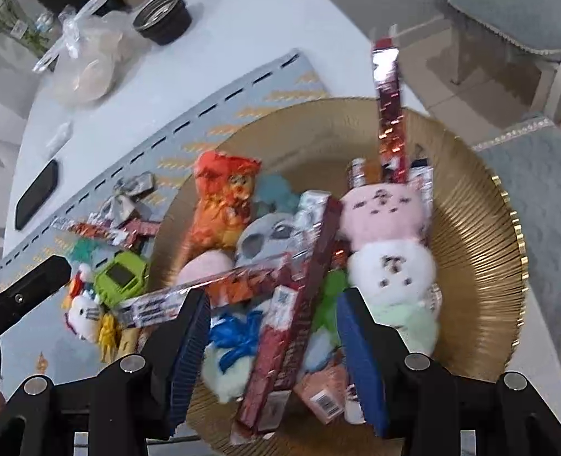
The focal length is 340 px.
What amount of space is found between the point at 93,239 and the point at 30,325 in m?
0.24

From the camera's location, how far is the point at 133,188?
0.39 metres

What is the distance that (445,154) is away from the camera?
199 millimetres

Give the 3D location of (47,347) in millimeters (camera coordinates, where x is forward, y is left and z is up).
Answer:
(394, 340, -182)

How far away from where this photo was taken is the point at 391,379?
2.81 inches

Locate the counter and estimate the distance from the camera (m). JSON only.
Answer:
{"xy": [244, 1], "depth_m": 0.465}

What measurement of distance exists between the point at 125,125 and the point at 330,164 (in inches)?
14.24

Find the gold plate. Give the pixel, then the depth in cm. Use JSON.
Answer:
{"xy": [481, 261], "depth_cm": 18.8}

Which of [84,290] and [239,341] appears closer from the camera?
[239,341]

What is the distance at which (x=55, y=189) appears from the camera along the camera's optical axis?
0.51 metres

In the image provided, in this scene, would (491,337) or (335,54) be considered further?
(335,54)

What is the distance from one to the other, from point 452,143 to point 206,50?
40.1cm

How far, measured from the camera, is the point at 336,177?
0.27m

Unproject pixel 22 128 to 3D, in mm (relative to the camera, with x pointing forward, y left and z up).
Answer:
(751, 752, 281)

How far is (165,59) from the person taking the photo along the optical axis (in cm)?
49.3

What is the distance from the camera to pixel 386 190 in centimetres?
19.7

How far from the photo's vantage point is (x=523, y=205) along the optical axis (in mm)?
479

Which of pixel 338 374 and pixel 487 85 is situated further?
pixel 487 85

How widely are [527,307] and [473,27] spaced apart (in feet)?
2.61
